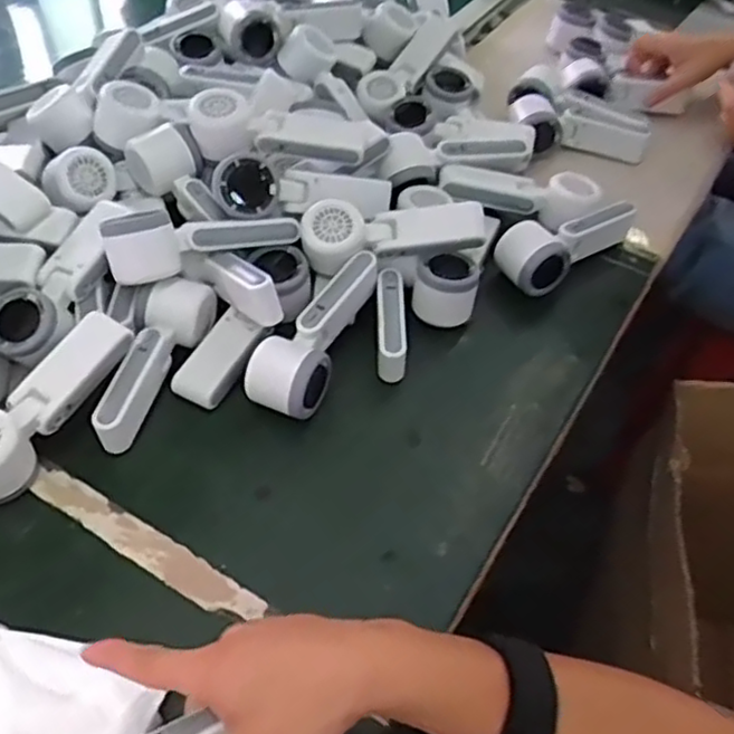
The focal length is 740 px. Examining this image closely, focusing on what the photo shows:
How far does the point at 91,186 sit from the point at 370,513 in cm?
40.6

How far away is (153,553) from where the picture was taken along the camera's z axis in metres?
0.54

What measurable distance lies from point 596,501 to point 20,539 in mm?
1174

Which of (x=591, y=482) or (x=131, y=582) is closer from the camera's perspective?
(x=131, y=582)

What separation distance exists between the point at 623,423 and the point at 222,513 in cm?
93.4

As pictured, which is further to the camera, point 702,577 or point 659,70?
point 702,577

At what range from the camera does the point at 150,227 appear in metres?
0.66

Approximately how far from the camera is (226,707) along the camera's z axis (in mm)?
362

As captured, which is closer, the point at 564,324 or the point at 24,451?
the point at 24,451

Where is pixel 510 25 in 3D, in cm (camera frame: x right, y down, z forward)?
(20.5, -48.9, 104.8)

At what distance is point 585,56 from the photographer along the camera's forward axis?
0.91 metres

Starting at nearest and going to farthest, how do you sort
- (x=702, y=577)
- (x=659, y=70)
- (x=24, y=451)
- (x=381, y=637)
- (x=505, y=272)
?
(x=381, y=637), (x=24, y=451), (x=505, y=272), (x=659, y=70), (x=702, y=577)

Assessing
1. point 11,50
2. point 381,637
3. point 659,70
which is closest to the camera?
point 381,637

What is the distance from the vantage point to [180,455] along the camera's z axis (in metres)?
0.60

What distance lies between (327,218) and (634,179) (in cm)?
42.3

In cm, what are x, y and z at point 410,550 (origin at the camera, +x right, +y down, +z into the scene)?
(3.3, 13.7, 54.8)

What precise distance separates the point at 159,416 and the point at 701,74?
0.72 meters

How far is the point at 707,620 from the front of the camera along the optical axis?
4.406ft

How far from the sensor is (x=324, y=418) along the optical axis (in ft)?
2.06

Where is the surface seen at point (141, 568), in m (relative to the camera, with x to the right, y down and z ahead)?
(-0.163, 0.145, 0.535)

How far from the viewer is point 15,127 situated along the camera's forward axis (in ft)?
2.53

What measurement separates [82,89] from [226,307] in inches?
11.46

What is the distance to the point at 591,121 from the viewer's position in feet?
2.80
